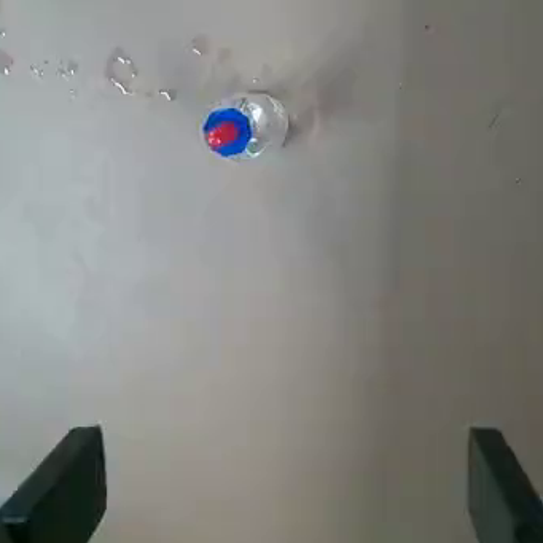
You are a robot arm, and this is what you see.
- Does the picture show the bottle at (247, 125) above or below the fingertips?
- Above.
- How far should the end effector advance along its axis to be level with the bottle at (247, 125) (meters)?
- 0.313 m.
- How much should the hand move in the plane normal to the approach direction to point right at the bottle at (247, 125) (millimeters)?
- 50 mm left; 89 mm up.
